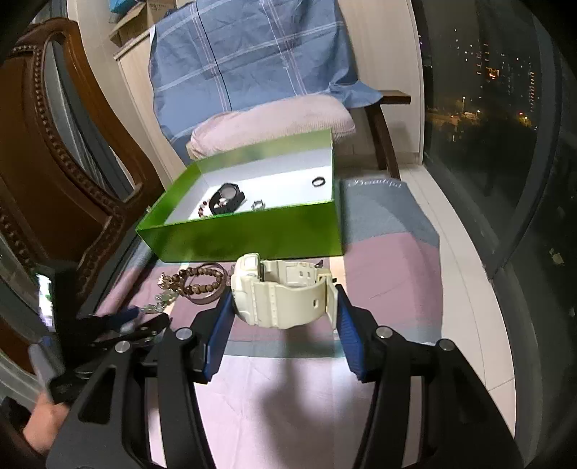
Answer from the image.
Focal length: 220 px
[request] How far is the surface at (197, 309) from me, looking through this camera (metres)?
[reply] Maybe 0.234 m.
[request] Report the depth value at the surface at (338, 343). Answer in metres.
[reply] Somewhere near 0.169 m.
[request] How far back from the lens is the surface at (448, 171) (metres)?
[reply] The surface at (448, 171) sits about 0.796 m away.
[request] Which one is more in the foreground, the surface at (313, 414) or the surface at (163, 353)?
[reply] The nearer one is the surface at (163, 353).
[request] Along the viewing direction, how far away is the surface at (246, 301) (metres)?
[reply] 0.111 m.
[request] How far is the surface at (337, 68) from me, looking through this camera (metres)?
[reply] Estimated at 0.737 m.
